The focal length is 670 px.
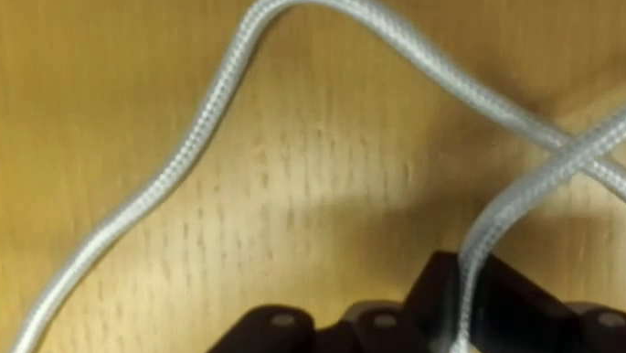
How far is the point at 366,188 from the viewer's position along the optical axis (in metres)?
0.182

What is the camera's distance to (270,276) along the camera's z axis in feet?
0.625

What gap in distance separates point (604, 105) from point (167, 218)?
0.401ft

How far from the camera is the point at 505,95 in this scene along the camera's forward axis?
0.173 meters

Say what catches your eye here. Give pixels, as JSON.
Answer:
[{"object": "white rope", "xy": [576, 150]}]

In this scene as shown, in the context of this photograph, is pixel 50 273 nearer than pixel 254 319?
No

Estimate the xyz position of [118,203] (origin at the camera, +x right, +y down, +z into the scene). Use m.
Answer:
(-0.056, 0.008, 0.195)

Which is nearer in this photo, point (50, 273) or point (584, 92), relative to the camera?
point (584, 92)

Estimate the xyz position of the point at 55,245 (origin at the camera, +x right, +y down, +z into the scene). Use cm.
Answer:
(-7.5, 2.0, 20.0)

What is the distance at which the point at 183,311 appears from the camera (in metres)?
0.197

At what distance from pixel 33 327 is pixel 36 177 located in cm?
4.5

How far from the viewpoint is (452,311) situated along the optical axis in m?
0.130

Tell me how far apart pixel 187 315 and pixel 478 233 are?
0.291ft

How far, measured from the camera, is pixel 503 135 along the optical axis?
0.174 m

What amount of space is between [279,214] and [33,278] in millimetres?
78

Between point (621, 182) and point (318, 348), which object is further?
point (621, 182)

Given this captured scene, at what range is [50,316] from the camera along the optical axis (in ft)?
0.666

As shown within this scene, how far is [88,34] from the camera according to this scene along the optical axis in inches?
7.37
